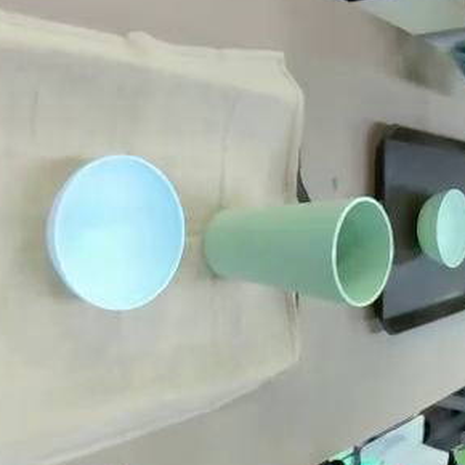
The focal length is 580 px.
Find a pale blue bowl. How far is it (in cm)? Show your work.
Position in the image: (117, 214)
Edges: (115, 156), (115, 310)
Apparent span = 310 - 156 = 154 px
Actual span ≈ 11.9 cm
Depth = focal length × actual span / apparent span = 580 × 11.9 / 154 = 44.8 cm
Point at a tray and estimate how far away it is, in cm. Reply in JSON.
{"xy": [420, 162], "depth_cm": 81.6}
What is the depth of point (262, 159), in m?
0.590
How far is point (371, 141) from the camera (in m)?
0.773
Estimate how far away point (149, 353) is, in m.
0.527
